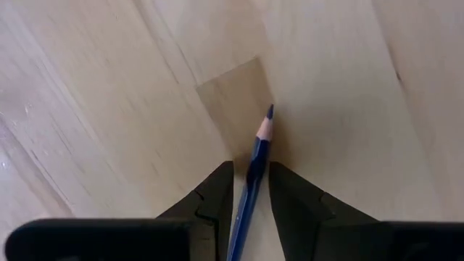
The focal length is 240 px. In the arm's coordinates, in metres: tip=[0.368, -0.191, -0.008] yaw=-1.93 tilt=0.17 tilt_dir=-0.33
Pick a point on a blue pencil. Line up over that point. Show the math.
Blue pencil: at (255, 156)
Spot straight below the gripper: (255, 173)
Error right in the picture ≈ -0.001 m
Error up in the picture ≈ 0.007 m
Picture right, in the arm's axes = (cos(yaw), sin(yaw)) = (cos(-1.93), sin(-1.93)) = (-0.352, -0.936)
Picture up, in the arm's axes = (-sin(yaw), cos(yaw)) = (0.936, -0.352)
Move = error right × picture right + error up × picture up = -0.001 × (-0.352, -0.936) + 0.007 × (0.936, -0.352) = (0.007, -0.002) m
Target = tip + move = (0.368, -0.191) + (0.007, -0.002) = (0.375, -0.193) m
Distance to move = √(0.007² + (-0.002)²) = 0.007 m
Lined up before moving (within 0.02 m)? 0.007 < 0.02, so yes
